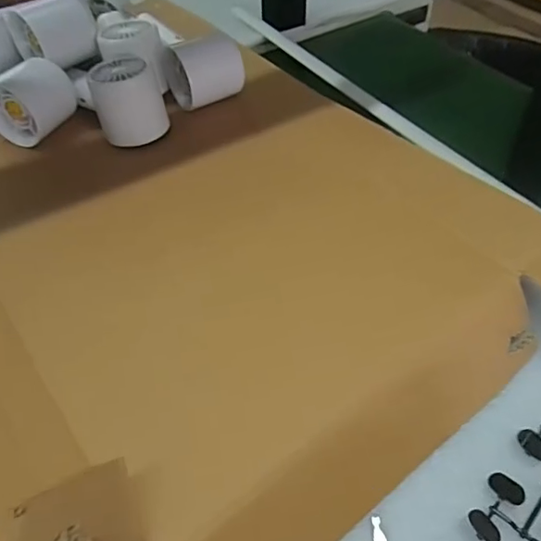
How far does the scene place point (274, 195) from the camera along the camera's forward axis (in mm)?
413

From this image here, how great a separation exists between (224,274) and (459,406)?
17.6cm

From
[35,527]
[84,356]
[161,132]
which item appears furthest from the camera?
[161,132]

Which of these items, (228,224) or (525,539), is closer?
(525,539)

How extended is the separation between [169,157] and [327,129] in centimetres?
13.6

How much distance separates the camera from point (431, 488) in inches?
11.69

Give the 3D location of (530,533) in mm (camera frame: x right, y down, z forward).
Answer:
(137, 139, 279)

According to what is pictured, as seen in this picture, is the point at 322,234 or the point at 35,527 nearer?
the point at 35,527

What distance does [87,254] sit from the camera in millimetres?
382

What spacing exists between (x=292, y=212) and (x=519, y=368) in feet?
0.623

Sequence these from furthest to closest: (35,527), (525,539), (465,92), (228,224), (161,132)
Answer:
(465,92), (161,132), (228,224), (525,539), (35,527)

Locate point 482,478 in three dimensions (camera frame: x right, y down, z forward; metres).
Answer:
(0.119, 0.117, 0.297)

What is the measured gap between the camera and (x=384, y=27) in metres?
0.719

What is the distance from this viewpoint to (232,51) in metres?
0.458

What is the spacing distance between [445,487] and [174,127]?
1.154ft

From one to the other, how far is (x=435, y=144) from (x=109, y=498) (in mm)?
413

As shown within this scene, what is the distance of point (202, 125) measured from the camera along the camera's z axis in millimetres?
467

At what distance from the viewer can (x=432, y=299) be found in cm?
34.0

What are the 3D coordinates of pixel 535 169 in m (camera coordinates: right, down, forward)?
(0.208, -0.079, 0.413)

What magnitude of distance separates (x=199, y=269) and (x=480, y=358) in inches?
7.76

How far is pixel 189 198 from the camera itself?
1.369ft

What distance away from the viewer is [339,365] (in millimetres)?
326

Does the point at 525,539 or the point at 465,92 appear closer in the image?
the point at 525,539
